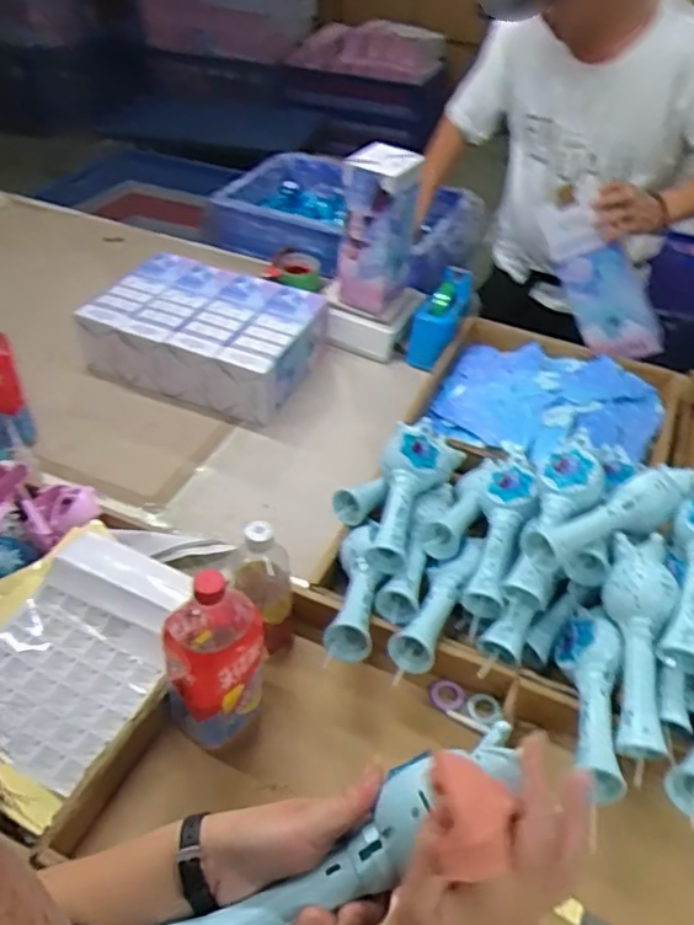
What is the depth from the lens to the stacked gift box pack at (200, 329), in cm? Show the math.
Edges: (77, 309), (304, 376)
Physical size parallel to the image plane ≈ 39.9 cm
Size in pixels = √((304 - 77)² + (376 - 309)²) = 237 px
Focal length ≈ 730 px
Depth = focal length × physical size / size in pixels = 730 × 39.9 / 237 = 122.9 cm
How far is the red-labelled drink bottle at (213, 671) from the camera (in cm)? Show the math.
Edges: (204, 569), (223, 748)
Physical size parallel to the image plane ≈ 18.0 cm
Size in pixels = √((223 - 204)² + (748 - 569)²) = 180 px
Depth = focal length × physical size / size in pixels = 730 × 18.0 / 180 = 73.0 cm
